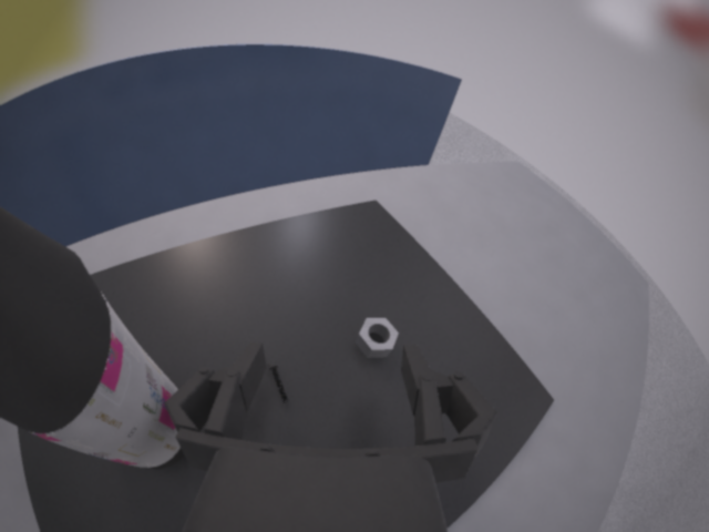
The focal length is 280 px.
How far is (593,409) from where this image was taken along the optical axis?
19.6cm

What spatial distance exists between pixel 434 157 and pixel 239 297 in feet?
8.796

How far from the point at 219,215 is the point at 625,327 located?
0.590 meters

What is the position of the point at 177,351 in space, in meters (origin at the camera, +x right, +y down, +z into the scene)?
(-0.122, 0.059, 0.164)

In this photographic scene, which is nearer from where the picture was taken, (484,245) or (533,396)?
(533,396)

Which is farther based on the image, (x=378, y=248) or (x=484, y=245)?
(x=484, y=245)

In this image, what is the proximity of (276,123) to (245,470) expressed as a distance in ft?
2.050

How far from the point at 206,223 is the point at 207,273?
0.069m

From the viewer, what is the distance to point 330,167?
73.6 centimetres

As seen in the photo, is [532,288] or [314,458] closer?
[314,458]

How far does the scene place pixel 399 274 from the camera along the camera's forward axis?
26.2cm

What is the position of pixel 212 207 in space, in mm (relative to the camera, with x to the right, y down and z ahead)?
(-151, -62, 273)

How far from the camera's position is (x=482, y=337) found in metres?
0.232

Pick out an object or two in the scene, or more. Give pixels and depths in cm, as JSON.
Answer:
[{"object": "nut", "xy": [381, 330], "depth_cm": 20.9}, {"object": "bolt", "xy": [278, 381], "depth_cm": 16.6}, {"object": "bottle", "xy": [75, 358], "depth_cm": 4.5}]

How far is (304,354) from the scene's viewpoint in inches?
7.43

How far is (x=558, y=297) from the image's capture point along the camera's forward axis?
0.303 meters

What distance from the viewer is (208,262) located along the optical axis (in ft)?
0.728

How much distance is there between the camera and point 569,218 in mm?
510
